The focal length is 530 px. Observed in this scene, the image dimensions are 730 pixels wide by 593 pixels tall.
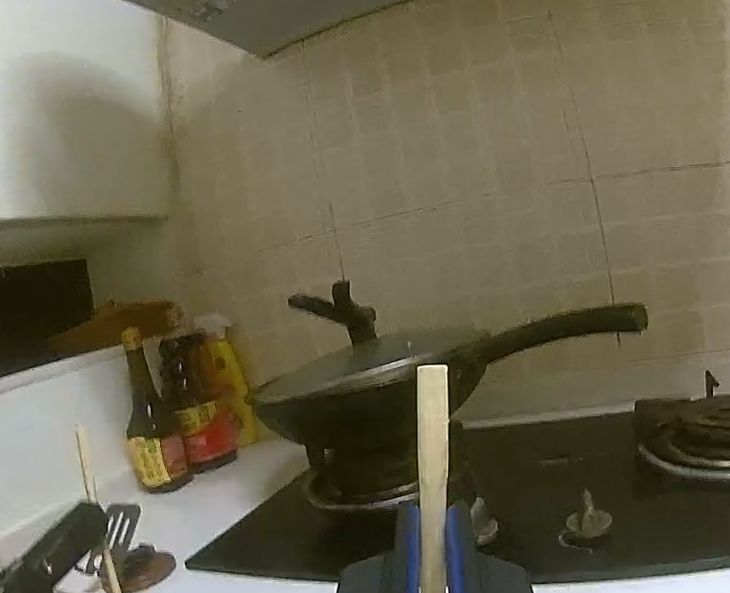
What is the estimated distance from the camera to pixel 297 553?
47.9 centimetres

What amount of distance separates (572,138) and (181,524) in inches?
31.96

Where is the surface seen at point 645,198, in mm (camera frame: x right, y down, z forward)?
(426, -168, 732)

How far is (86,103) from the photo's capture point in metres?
0.89

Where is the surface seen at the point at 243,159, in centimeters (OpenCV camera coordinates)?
(-24.6, -28.0, 102.3)

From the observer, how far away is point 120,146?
0.97 metres

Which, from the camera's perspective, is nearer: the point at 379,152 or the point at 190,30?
the point at 379,152

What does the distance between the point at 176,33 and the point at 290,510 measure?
3.545 ft

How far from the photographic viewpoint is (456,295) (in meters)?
0.87

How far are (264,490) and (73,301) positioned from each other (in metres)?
0.78

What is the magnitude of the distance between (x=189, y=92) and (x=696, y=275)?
1.06 metres

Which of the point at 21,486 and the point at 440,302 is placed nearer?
the point at 21,486

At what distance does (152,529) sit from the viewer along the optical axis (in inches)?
24.75

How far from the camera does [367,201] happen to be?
92.2 centimetres

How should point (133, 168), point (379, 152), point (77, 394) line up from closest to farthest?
point (77, 394), point (379, 152), point (133, 168)

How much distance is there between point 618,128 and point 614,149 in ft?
0.12

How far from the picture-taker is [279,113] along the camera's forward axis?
0.98 meters

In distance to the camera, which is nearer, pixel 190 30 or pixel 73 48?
pixel 73 48

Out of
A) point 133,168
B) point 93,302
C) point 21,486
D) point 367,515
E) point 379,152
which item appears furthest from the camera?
point 93,302

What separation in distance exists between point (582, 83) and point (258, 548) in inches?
31.89

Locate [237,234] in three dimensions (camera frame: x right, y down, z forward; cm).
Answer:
(-25.6, -12.8, 103.8)

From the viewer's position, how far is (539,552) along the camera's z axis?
0.38m

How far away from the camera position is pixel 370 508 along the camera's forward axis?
1.800ft
